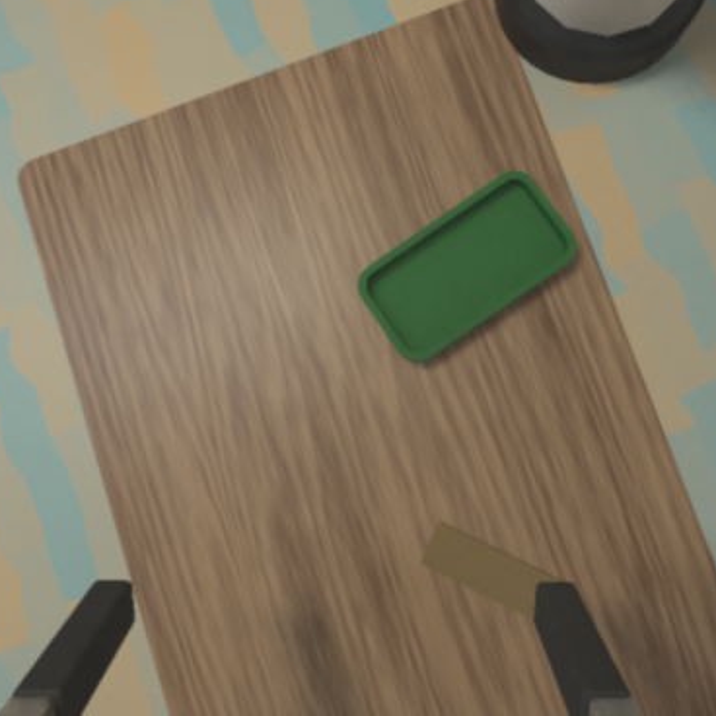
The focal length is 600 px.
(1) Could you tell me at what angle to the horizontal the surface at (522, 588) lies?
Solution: around 0 degrees
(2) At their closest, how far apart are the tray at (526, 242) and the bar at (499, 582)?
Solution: around 2.7 inches
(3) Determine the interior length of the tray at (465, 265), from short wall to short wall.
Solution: around 3.2 inches
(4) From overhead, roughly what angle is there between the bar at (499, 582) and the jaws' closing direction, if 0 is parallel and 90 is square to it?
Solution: around 24 degrees
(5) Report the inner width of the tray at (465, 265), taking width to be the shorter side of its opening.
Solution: around 1.6 inches
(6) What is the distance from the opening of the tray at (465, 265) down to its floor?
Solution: around 0.3 inches
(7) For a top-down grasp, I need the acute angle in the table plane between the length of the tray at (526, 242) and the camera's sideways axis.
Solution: around 34 degrees
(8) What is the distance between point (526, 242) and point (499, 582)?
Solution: around 5.7 inches
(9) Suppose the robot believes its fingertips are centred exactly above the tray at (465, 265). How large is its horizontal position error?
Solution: around 4.7 inches
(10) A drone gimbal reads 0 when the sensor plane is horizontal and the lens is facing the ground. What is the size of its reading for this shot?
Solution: around 7 degrees
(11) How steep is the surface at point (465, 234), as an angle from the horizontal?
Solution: around 0 degrees
